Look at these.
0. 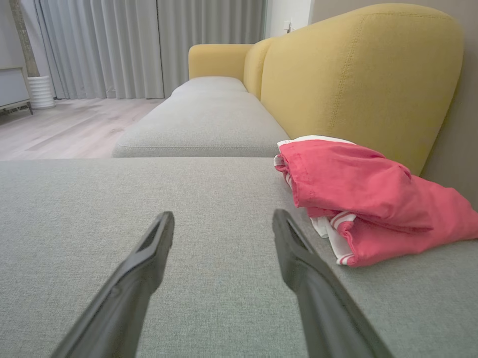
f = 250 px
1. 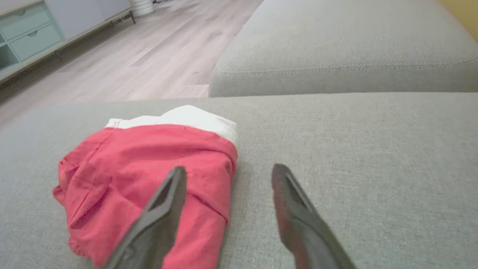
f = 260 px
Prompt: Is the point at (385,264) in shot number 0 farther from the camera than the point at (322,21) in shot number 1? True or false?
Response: False.

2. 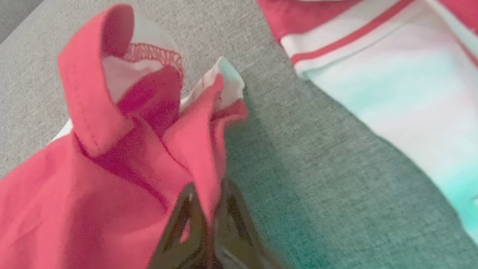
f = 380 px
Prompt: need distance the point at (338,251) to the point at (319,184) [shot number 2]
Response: 0.9 in.

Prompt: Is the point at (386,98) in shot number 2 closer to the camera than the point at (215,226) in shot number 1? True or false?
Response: True.

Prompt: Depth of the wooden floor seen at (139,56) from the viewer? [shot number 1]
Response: 78.6 in.

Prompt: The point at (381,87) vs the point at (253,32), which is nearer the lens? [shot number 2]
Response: The point at (381,87).

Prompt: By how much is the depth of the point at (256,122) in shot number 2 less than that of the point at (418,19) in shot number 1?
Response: 18.4 in.

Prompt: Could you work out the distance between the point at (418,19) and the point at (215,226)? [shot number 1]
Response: 26.5 in.

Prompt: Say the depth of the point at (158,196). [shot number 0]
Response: 13.3 in.

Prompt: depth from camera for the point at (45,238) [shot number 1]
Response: 9.7 in.

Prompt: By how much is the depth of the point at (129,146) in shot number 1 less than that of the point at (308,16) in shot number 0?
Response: 62.0 in.

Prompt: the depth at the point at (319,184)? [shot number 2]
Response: 5.0 in.

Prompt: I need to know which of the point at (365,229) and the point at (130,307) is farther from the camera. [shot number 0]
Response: The point at (365,229).

